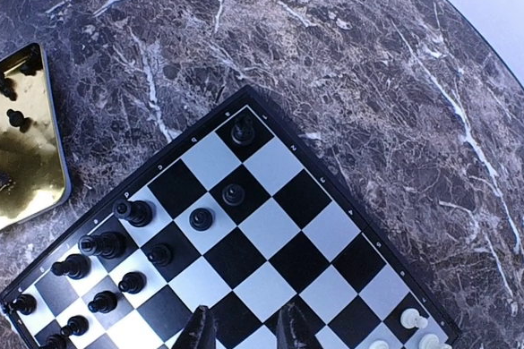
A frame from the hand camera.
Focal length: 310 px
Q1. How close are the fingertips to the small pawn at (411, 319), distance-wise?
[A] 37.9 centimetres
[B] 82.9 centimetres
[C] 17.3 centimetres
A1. [C]

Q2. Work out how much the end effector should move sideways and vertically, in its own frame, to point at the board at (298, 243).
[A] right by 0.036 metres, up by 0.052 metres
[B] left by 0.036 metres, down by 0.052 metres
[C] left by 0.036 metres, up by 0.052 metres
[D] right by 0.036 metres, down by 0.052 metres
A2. [D]

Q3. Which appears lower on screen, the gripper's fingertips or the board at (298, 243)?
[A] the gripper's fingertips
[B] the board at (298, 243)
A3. [A]

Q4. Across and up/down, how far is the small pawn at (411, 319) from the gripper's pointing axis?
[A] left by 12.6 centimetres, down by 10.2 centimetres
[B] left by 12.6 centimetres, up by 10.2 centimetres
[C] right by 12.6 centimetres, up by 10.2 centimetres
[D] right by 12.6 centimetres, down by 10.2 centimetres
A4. [D]

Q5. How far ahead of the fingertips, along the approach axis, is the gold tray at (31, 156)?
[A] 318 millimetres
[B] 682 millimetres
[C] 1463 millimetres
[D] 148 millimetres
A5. [D]

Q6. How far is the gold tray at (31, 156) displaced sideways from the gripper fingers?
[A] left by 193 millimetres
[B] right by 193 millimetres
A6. [A]

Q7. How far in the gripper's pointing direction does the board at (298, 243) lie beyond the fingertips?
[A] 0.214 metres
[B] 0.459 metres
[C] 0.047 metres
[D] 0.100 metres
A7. [D]

